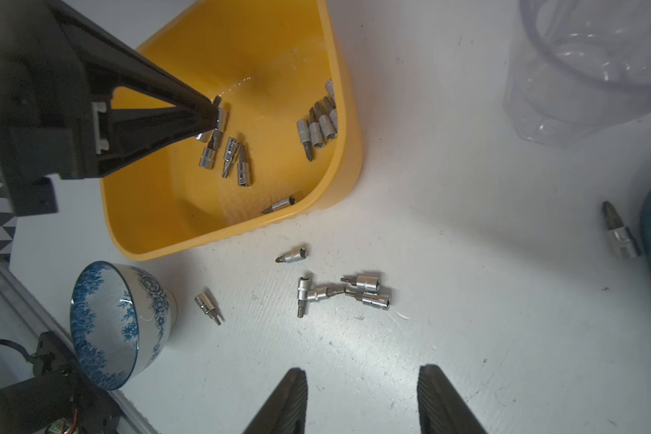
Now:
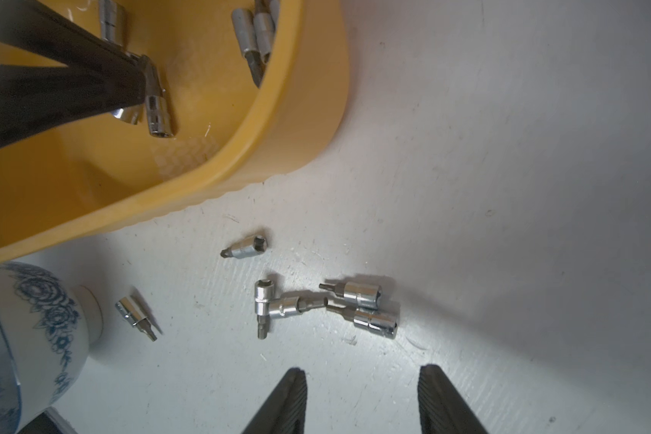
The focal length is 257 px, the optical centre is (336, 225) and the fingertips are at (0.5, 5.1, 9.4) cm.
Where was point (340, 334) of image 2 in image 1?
[353, 311]
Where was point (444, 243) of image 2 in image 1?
[416, 250]
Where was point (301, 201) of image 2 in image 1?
[330, 226]
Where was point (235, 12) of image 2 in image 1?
[299, 121]
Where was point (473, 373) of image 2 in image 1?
[437, 333]
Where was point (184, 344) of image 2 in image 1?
[240, 327]
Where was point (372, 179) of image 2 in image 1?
[374, 213]
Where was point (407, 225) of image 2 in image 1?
[395, 239]
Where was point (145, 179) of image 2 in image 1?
[227, 212]
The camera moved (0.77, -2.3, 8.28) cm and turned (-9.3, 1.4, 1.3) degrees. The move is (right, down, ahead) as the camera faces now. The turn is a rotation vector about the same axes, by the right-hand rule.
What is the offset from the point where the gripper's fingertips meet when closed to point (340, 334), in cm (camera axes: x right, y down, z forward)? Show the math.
Match in image 1: (353, 311)
Lens distortion: small
Corrected for the turn = (353, 311) rotated by (9.3, -1.4, -1.3) degrees = (348, 266)
Disparity in y = 266 - 334 = -68 px
Pixels from centre = 266 - 225 = 41 px
Depth = (focal length * move down - pixels from centre * move ahead) / disparity = (257 * (-2.3) - 41 * 8.28) / (-68) = (-591.1 - 339.48) / (-68) = -930.58 / (-68) = 13.7 cm
Right of the camera ≈ 0.2 cm
Down from the camera ≈ 5.4 cm
Offset = (right, down, depth) - fingertips = (0.2, 5.4, 13.7) - (0.5, 5.1, 9.4) = (-0.3, 0.3, 4.3) cm
Is that point where the fingertips would close? no
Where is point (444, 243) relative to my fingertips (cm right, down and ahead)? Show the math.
Match in image 1: (416, 250)
Lens distortion: small
Corrected for the turn = (416, 250) rotated by (9.3, -1.4, -1.3) degrees = (409, 206)
Disparity in y = 206 - 243 = -37 px
Pixels from centre = 206 - 225 = -19 px
Depth = (focal length * move down - pixels from centre * move ahead) / disparity = (257 * (-2.3) - (-19) * 8.28) / (-37) = (-591.1 - (-157.32)) / (-37) = -433.78 / (-37) = 11.7 cm
Right of the camera = (x - centre x) * depth / focal length = (444 - 336) * 11.7 / 257 = 4.9 cm
Down from the camera = (y - centre y) * depth / focal length = (243 - 225) * 11.7 / 257 = 0.8 cm
Offset = (right, down, depth) - fingertips = (4.9, 0.8, 11.7) - (0.5, 5.1, 9.4) = (4.4, -4.3, 2.3) cm
Is that point where the fingertips would close? no
